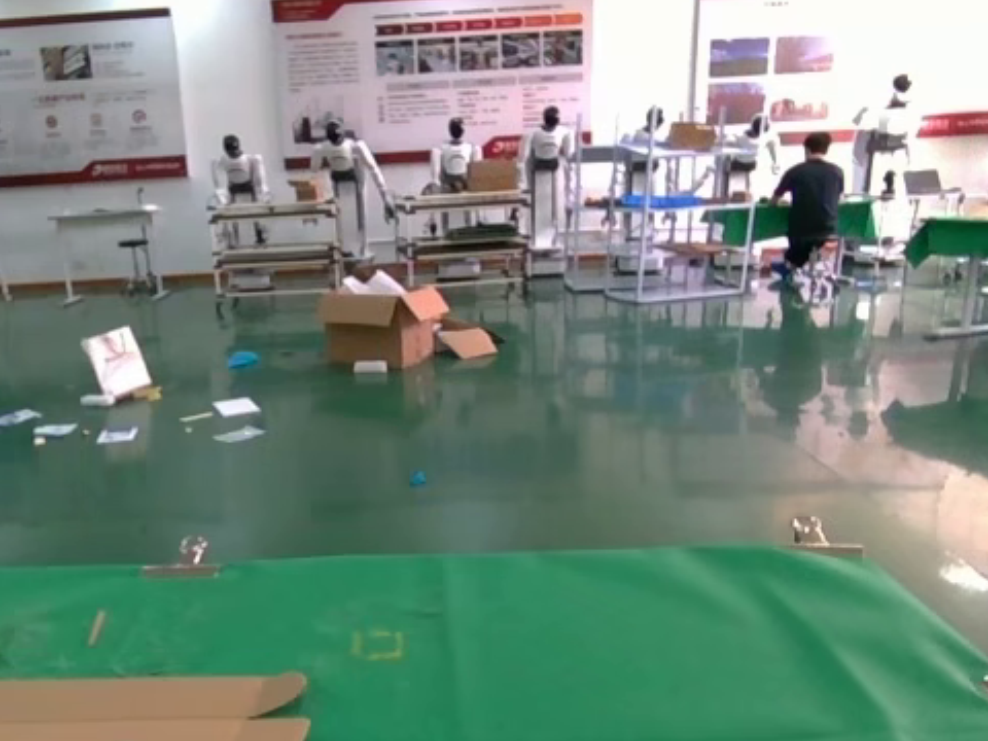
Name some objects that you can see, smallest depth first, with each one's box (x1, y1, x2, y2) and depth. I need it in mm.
white paper sheet: [214, 397, 259, 418]; 3841 mm
flattened cardboard box: [319, 286, 449, 368]; 4124 mm
white humanoid robot: [850, 74, 920, 263]; 5910 mm
white humanoid robot: [725, 113, 780, 198]; 6195 mm
metal cart: [395, 189, 531, 288]; 6285 mm
white humanoid robot: [519, 105, 572, 253]; 6478 mm
metal cart: [208, 200, 342, 315]; 6553 mm
white humanoid robot: [430, 117, 484, 233]; 6560 mm
white humanoid robot: [311, 119, 395, 259]; 6613 mm
white humanoid robot: [212, 134, 272, 247]; 6757 mm

